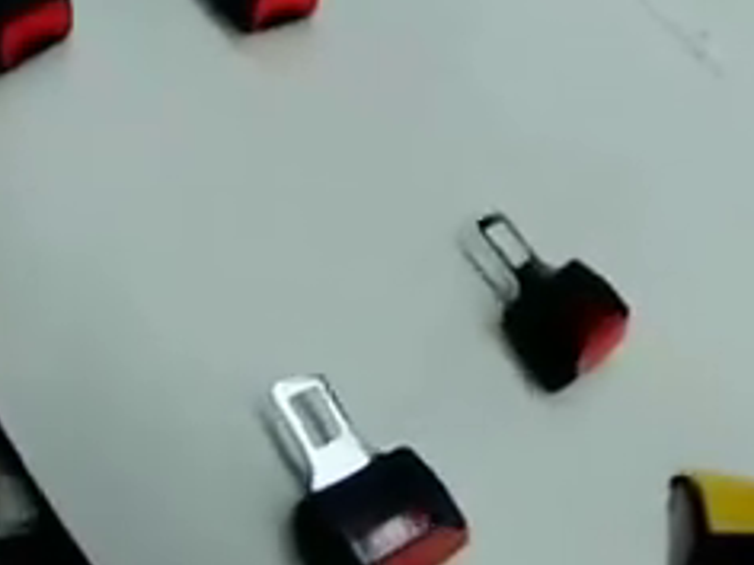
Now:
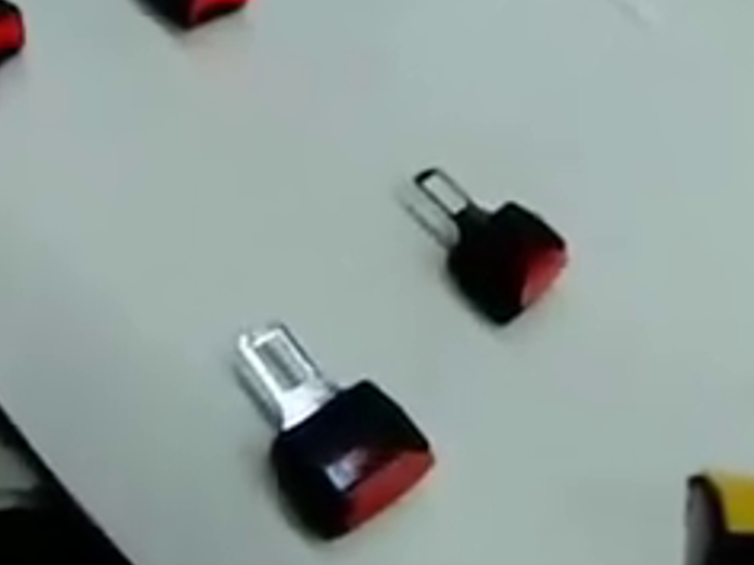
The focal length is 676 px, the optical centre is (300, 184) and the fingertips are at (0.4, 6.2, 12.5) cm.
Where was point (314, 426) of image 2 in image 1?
[344, 491]
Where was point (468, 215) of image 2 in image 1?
[530, 270]
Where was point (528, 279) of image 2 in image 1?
[586, 346]
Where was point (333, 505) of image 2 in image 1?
out of view
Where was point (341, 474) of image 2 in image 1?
[367, 548]
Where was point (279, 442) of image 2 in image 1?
[304, 503]
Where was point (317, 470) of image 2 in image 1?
[342, 540]
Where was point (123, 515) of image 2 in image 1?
[125, 564]
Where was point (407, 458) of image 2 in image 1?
[440, 534]
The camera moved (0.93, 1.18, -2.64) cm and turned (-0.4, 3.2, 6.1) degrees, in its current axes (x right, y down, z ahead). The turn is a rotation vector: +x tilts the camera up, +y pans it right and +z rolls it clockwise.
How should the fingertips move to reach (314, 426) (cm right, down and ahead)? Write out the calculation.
In image 1: (344, 491)
Lens distortion: too large to triangulate
Depth ≈ 23.8 cm
Right of the camera ≈ 0.5 cm
Down from the camera ≈ 8.9 cm
From the fingertips = (right, down, depth) - fingertips = (0.5, 8.9, 23.8) - (0.4, 6.2, 12.5) = (0.1, 2.7, 11.3) cm
Between the fingers? no
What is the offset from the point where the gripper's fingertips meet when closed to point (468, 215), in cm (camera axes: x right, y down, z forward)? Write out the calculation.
In image 1: (530, 270)
Lens distortion: too large to triangulate
Depth ≈ 33.3 cm
Right of the camera = (x - centre x) * depth / focal length = (468 - 300) * 33.3 / 676 = 8.3 cm
Down from the camera = (y - centre y) * depth / focal length = (215 - 184) * 33.3 / 676 = 1.5 cm
From the fingertips = (right, down, depth) - fingertips = (8.3, 1.5, 33.3) - (0.4, 6.2, 12.5) = (7.9, -4.7, 20.8) cm
Between the fingers? no
